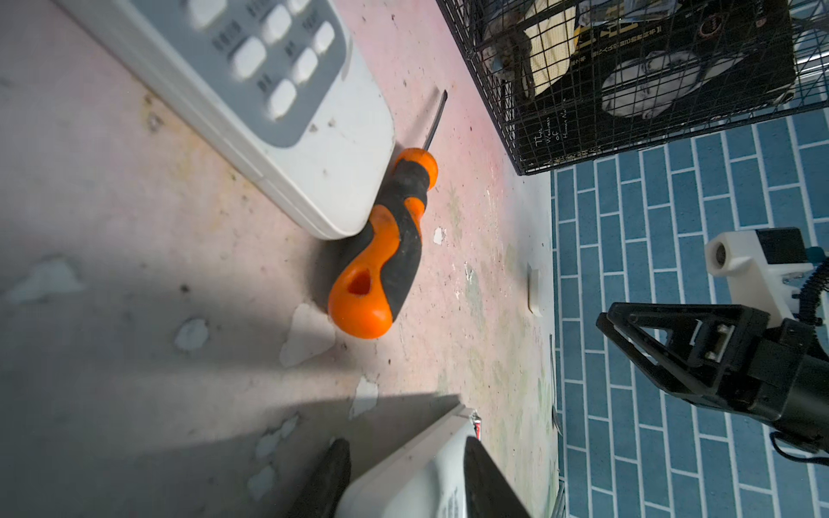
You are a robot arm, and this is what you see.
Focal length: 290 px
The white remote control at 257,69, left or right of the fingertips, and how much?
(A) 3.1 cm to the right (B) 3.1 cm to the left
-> B
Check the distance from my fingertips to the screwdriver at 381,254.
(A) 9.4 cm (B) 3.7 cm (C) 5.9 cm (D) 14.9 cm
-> C
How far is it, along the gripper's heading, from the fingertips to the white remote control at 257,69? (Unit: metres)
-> 0.017 m
